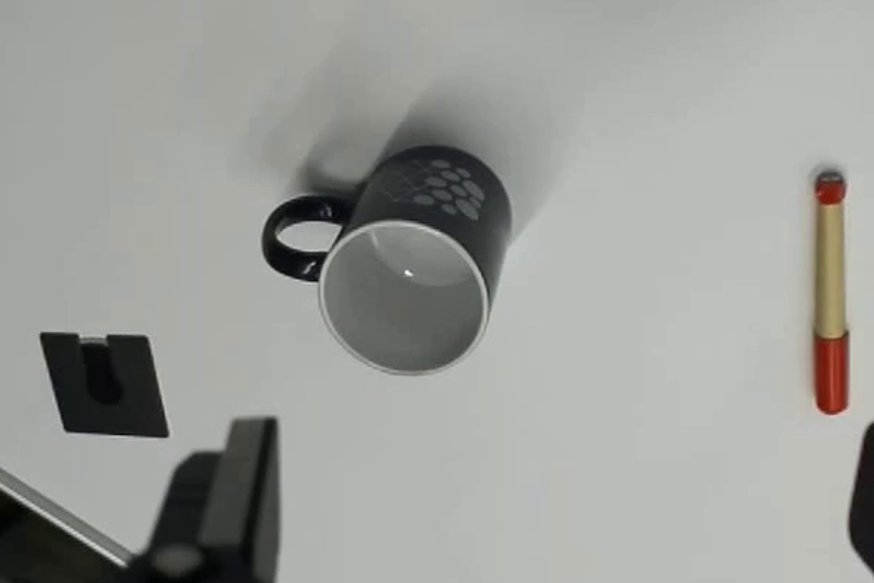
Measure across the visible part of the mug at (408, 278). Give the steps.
Physical size: about 9.9 cm
Opposite edges: (366, 182), (447, 365)
Size in the image = sqrt((447 - 366)^2 + (365 - 182)^2) = 200 px
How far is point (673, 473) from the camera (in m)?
0.63
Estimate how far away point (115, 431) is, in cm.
72.2
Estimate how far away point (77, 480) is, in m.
0.75
